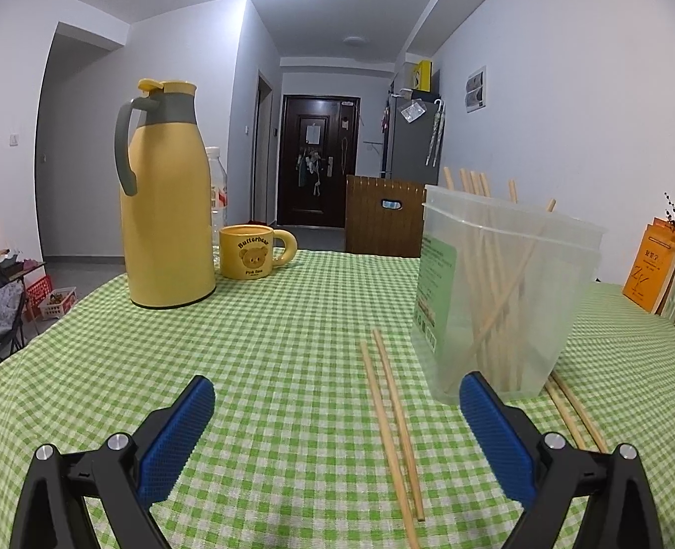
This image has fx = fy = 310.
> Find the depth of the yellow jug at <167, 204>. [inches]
around 13.4 in
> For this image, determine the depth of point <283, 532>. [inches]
around 5.0 in
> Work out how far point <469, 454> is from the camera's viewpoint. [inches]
around 7.4 in
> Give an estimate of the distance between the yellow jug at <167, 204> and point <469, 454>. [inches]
around 16.5 in
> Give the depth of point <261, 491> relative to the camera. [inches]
around 6.1 in
